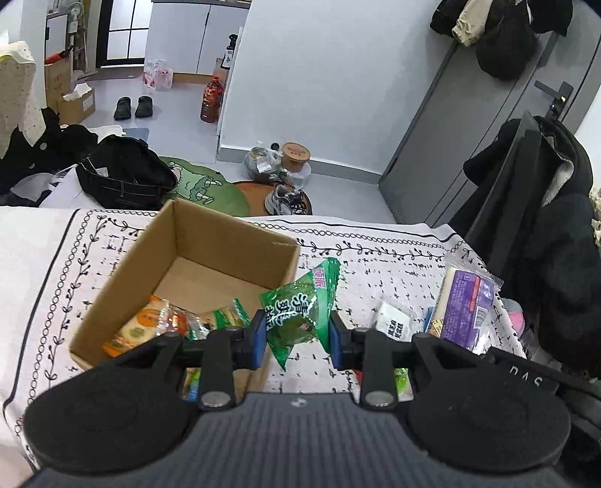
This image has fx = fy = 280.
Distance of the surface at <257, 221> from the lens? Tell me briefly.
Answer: Maybe 42.8 centimeters.
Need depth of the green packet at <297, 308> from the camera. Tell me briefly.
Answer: Around 13.2 centimeters.
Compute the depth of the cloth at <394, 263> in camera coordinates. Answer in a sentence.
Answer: It's about 43.6 centimeters away.
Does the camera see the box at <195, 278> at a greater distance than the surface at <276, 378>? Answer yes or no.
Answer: Yes
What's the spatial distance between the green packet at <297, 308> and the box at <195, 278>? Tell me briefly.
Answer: Best guess: 23.7 centimeters.
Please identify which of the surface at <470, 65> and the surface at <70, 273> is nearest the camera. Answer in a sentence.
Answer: It looks like the surface at <70, 273> is nearer.
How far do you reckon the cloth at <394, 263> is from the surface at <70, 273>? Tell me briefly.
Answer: Looks like 48.4 centimeters.
